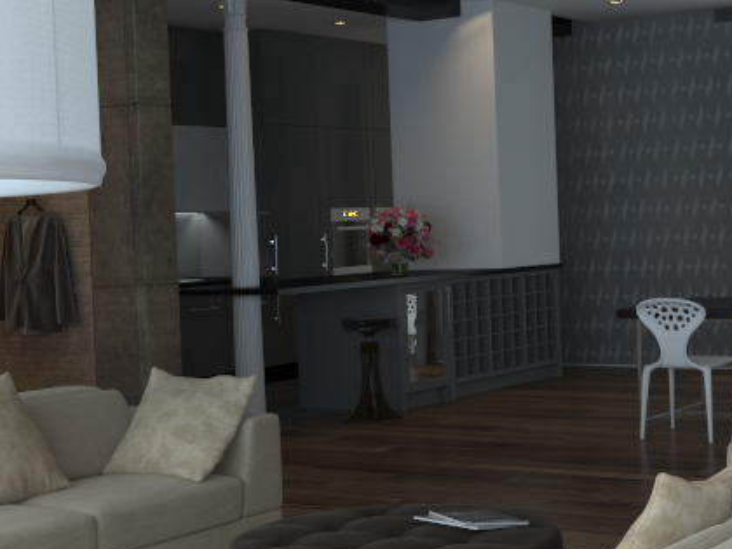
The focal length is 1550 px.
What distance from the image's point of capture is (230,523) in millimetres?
5919

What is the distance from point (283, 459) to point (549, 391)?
335 centimetres

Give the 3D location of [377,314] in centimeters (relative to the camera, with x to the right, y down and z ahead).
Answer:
(8, 28, 1088)

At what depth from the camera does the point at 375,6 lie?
11.2 m

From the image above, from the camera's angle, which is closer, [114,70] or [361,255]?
[114,70]

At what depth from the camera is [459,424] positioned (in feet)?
32.8

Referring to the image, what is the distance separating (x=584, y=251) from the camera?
13.4 m

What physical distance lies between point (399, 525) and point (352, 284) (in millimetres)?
5380

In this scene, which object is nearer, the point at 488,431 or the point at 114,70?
the point at 114,70

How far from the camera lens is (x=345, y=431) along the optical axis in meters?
9.91

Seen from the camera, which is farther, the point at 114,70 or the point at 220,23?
the point at 220,23

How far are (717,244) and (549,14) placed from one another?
7.74 feet

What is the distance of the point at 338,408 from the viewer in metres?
11.1

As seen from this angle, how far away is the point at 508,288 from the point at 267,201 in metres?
2.34

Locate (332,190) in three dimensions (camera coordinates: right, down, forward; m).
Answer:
(-0.30, -0.75, 13.84)

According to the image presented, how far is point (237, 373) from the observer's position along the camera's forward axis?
33.2 ft

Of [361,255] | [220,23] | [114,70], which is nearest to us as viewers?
[114,70]

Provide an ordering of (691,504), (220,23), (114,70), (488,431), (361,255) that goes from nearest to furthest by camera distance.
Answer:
(691,504)
(114,70)
(488,431)
(220,23)
(361,255)

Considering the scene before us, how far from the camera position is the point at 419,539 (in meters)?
4.70

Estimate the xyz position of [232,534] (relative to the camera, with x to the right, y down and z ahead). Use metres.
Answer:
(-0.50, 0.98, 5.92)

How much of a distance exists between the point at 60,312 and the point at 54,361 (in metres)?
0.39

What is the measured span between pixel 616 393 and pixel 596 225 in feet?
7.92

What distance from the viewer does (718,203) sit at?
12.7m
